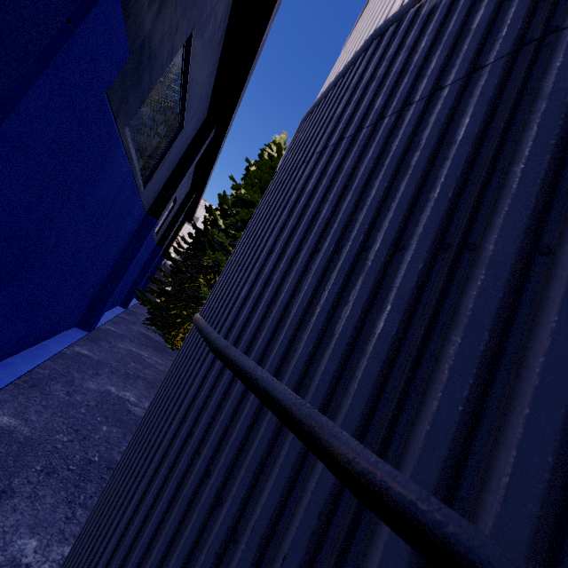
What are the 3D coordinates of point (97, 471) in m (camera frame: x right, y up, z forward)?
(-2.86, -2.87, 4.35)

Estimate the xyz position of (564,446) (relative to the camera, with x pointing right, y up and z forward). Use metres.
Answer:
(0.60, -0.35, 0.61)

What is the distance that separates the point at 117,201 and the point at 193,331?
5.89m

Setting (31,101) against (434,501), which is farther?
(31,101)

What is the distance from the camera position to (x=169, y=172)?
11320mm

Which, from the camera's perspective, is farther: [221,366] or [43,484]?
[43,484]

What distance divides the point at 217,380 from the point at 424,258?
4.58ft

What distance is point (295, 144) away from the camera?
3.64 m

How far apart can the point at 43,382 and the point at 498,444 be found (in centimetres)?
796

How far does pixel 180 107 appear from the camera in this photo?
8.39 m

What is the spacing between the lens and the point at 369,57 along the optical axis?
2510 millimetres

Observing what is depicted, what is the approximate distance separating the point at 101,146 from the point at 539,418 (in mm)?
6268

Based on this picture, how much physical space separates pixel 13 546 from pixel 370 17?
7.09 m

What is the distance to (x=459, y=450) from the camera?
72cm

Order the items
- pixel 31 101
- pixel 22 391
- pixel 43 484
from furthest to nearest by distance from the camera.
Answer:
pixel 22 391 > pixel 43 484 > pixel 31 101

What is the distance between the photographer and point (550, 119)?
949 millimetres

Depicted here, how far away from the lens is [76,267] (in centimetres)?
711

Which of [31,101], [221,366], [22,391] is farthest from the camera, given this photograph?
[22,391]

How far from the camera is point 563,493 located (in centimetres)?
58

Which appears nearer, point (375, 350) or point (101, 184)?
point (375, 350)

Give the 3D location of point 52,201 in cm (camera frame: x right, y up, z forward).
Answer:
(-357, 128, 438)

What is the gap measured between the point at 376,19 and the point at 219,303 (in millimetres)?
3450

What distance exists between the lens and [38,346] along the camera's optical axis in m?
7.47
